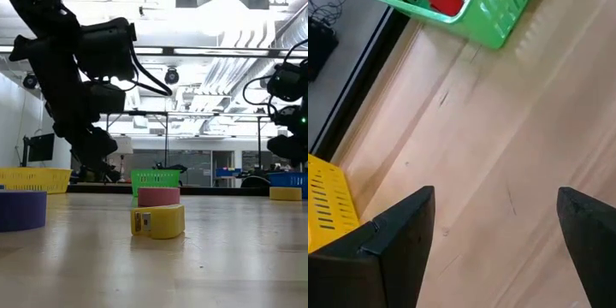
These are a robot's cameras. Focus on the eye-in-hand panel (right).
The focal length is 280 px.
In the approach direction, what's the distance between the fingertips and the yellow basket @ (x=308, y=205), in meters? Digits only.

0.096

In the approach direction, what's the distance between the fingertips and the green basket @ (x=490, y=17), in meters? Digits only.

0.099

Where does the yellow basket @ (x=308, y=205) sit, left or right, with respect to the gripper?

left

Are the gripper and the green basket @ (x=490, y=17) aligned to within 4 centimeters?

No

